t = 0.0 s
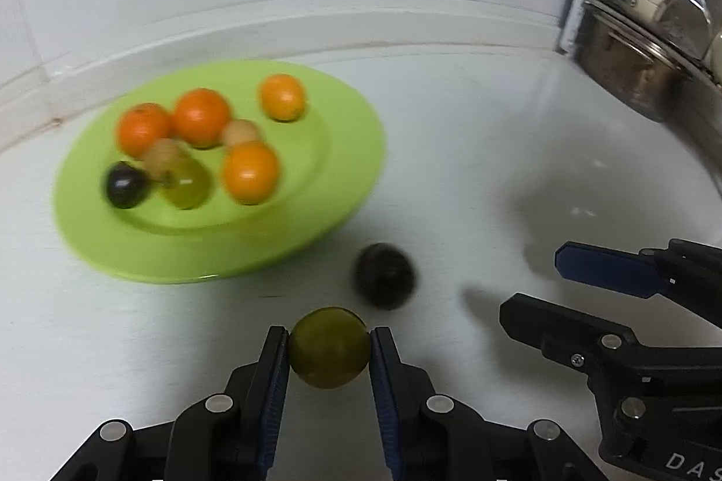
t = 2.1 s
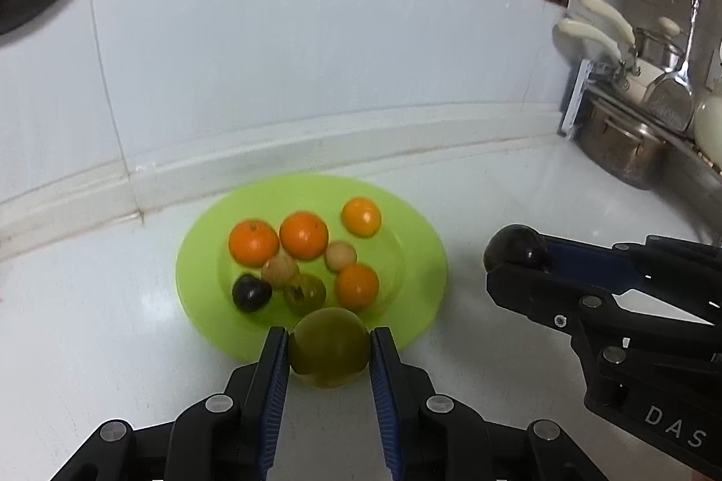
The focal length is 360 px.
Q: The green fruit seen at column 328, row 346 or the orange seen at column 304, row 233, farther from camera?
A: the orange
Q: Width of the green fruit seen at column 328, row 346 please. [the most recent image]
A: approximately 3 cm
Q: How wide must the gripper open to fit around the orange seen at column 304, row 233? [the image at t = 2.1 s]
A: approximately 4 cm
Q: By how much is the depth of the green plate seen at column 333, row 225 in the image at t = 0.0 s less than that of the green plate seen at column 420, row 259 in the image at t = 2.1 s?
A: 12 cm
